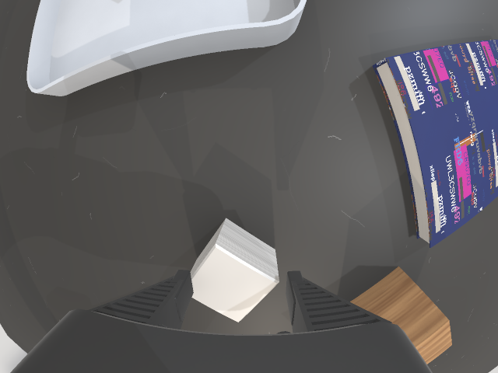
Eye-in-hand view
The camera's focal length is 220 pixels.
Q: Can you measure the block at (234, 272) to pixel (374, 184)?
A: 0.108 meters
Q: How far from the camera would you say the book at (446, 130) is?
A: 0.108 meters
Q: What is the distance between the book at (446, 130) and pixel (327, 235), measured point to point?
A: 0.114 meters
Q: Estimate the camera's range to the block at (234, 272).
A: 0.110 meters
